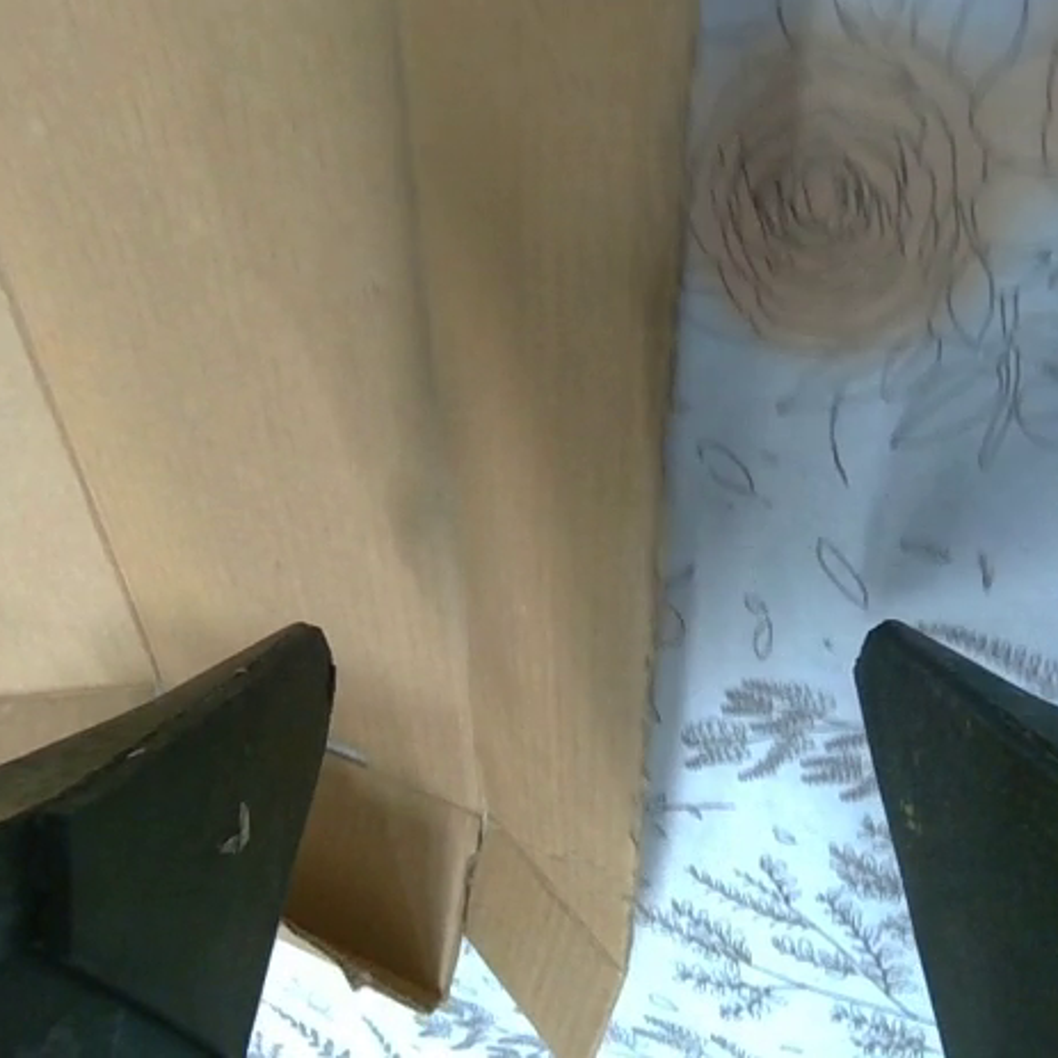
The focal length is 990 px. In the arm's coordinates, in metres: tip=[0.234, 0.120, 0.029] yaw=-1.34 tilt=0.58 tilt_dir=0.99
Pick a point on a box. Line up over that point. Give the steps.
Box: pixel (156, 259)
Going straight down, the gripper lands at: (654, 568)
Gap right in the image ~ -0.086 m
Gap up in the image ~ 0.049 m
Image right, in the arm's axes = (cos(yaw), sin(yaw)) = (cos(-1.34), sin(-1.34)) = (0.229, -0.973)
Image up, in the arm's axes = (-sin(yaw), cos(yaw)) = (0.973, 0.229)
Move = gap right * image right + gap up * image up = -0.086 * (0.229, -0.973) + 0.049 * (0.973, 0.229) = (0.028, 0.095) m
Target = tip + move = (0.234, 0.120) + (0.028, 0.095) = (0.262, 0.215) m
Length of the move = sqrt(0.028**2 + 0.095**2) = 0.099 m
Already lined up (within 0.02 m)? 0.099 >= 0.02, so no
